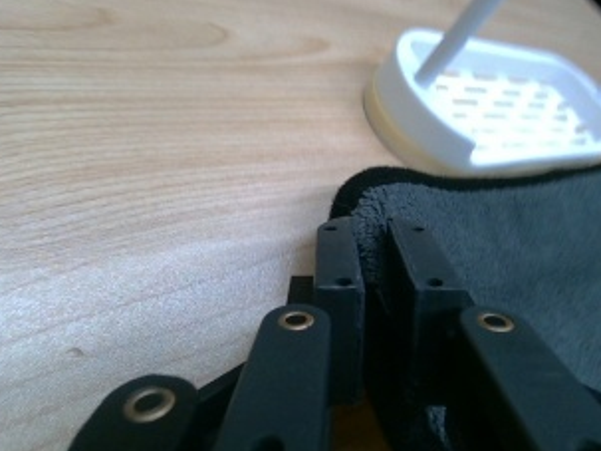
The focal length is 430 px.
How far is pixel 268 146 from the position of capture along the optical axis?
150 millimetres

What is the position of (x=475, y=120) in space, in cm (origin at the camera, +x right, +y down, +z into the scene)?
(8.1, -4.9, 19.4)

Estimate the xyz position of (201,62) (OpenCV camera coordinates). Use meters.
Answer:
(-0.036, -0.059, 0.159)

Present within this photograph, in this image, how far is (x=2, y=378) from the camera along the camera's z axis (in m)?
0.087

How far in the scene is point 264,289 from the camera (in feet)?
0.393

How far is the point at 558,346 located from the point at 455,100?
4.51 inches

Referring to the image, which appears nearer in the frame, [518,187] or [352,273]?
[352,273]

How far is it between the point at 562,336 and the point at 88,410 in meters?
0.150

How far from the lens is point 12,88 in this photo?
12.3 cm

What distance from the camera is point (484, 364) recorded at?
5.9 cm

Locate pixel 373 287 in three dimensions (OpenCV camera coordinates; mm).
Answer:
(17, 14, 96)

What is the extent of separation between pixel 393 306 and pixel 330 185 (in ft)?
0.231

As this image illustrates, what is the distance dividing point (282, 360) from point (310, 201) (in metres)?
0.087

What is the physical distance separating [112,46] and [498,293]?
15.4 centimetres

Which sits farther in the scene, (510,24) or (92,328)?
(510,24)

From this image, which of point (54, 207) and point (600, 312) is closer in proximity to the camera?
point (54, 207)

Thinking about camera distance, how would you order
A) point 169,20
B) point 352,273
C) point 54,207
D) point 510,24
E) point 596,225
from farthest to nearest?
point 510,24, point 596,225, point 169,20, point 54,207, point 352,273

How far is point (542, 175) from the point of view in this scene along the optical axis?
194mm

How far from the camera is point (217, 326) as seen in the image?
10.9 centimetres

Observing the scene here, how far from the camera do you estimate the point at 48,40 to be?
13.7cm

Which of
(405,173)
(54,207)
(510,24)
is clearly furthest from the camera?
(510,24)

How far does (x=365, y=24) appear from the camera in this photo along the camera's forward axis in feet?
0.743

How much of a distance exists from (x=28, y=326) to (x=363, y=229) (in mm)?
77
